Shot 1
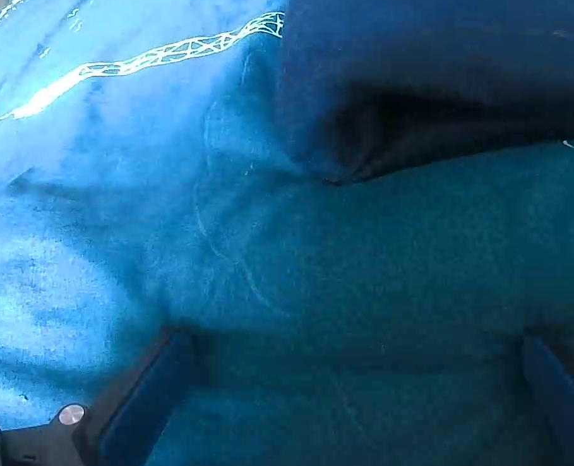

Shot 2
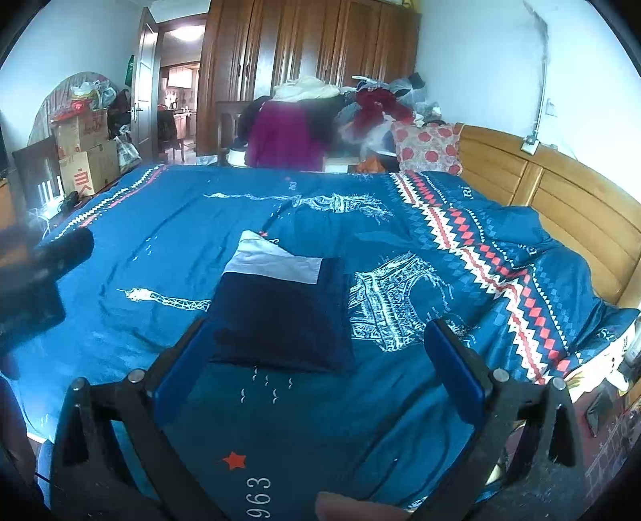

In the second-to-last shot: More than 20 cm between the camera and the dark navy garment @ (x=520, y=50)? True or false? false
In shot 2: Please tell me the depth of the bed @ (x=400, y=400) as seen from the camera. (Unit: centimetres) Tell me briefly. 32.8 cm from the camera.
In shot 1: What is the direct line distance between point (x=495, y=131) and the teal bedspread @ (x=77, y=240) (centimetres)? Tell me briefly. About 15.1 cm, straight-line.
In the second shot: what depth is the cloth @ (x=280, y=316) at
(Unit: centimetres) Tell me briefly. 44.7 cm, roughly.
